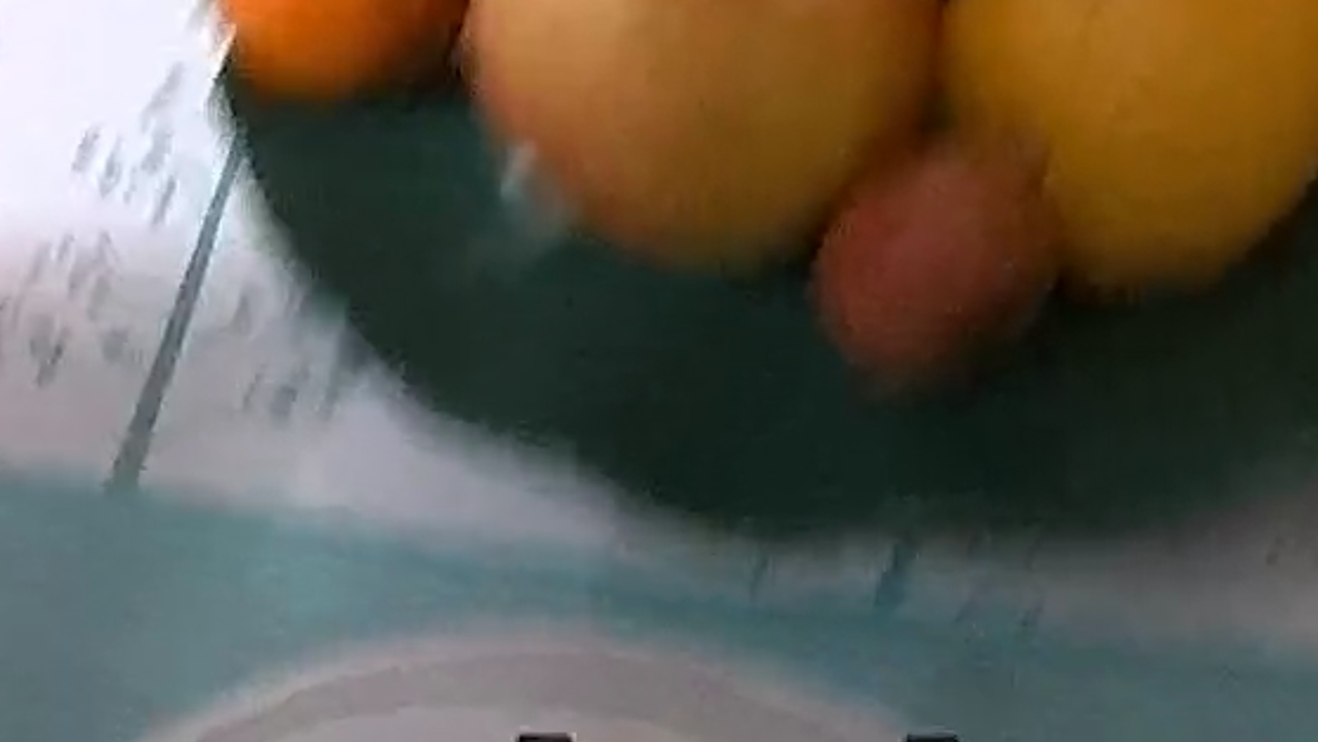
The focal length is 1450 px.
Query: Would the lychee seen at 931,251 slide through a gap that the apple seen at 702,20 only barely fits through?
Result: Yes
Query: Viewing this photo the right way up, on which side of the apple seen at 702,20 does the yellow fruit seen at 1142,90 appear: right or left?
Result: Right
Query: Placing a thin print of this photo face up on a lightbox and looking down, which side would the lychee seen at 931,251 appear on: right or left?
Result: Right
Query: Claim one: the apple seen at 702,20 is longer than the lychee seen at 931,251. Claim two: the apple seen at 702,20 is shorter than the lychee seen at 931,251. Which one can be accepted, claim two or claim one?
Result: Claim one
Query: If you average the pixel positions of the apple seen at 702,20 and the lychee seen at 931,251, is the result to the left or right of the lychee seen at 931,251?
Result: Left
